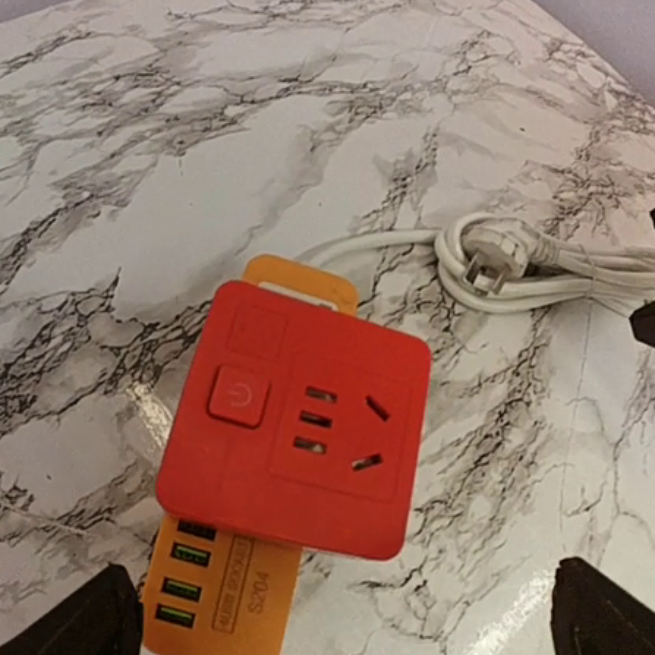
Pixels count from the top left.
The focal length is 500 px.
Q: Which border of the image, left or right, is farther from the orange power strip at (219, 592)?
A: right
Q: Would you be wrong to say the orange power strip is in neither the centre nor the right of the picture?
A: no
